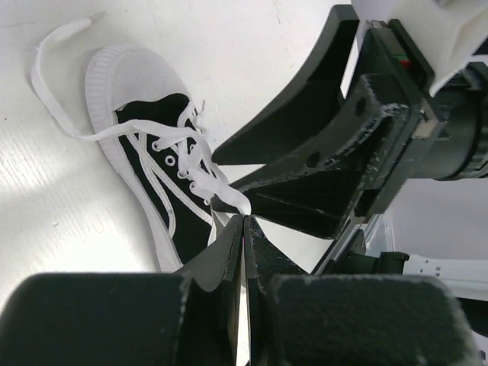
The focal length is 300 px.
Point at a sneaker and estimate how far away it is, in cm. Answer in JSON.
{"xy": [145, 116], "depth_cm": 24.2}
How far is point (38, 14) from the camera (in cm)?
21.8
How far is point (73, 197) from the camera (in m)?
0.242
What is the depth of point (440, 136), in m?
0.119
